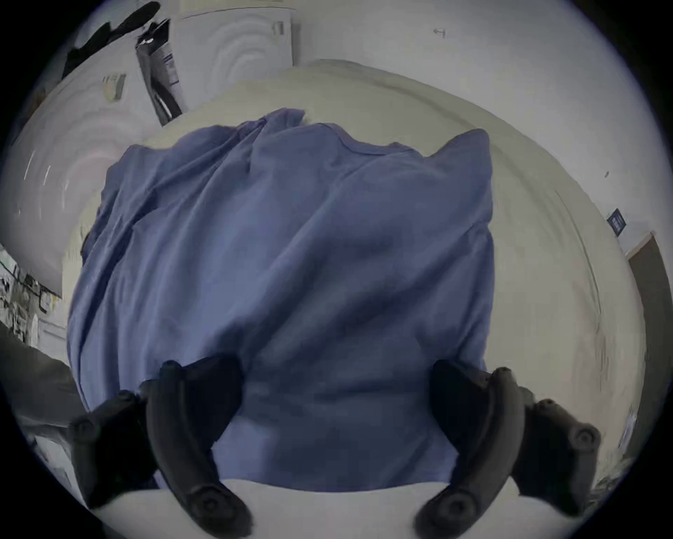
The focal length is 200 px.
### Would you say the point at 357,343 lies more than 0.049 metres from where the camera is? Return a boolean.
True

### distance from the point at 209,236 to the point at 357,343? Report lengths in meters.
Approximately 0.118 metres

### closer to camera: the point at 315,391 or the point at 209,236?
The point at 315,391

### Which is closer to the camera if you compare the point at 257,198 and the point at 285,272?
The point at 285,272

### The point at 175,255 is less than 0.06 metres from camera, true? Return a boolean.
False

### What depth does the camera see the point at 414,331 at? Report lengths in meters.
Approximately 0.095 metres

